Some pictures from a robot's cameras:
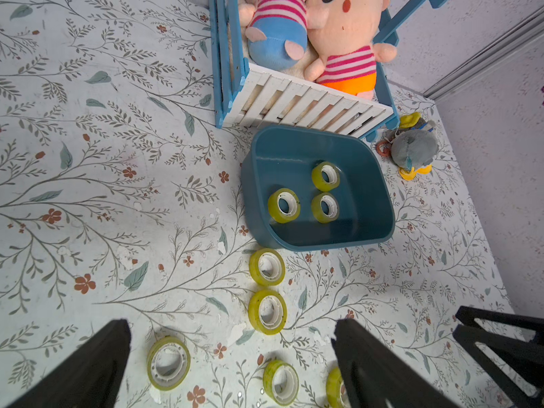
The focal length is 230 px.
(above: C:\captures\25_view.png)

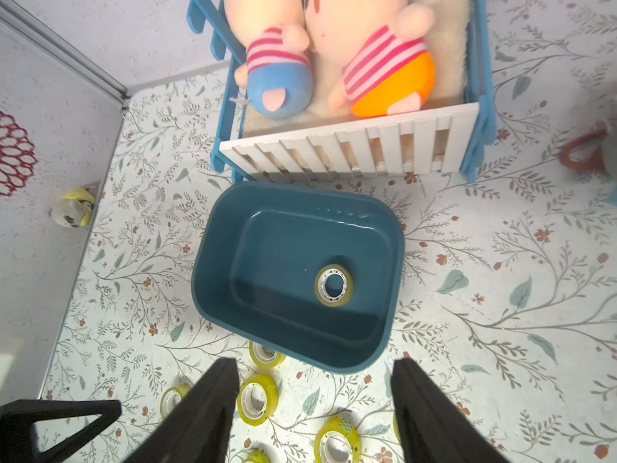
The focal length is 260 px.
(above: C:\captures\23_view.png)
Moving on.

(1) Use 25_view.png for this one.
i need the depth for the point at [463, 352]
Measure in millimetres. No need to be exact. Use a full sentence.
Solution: In camera coordinates, the point at [463, 352] has a depth of 506 millimeters.
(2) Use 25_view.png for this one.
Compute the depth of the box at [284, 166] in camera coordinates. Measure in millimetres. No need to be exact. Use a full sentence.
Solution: Looking through the camera, the box at [284, 166] is about 401 millimeters away.
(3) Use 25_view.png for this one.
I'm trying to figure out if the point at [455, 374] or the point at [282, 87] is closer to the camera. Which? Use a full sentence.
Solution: Between the point at [455, 374] and the point at [282, 87], the lens is nearest to the point at [282, 87].
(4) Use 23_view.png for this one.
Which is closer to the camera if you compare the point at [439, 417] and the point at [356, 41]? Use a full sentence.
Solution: Of the point at [439, 417] and the point at [356, 41], the lower depth value goes to the point at [439, 417].
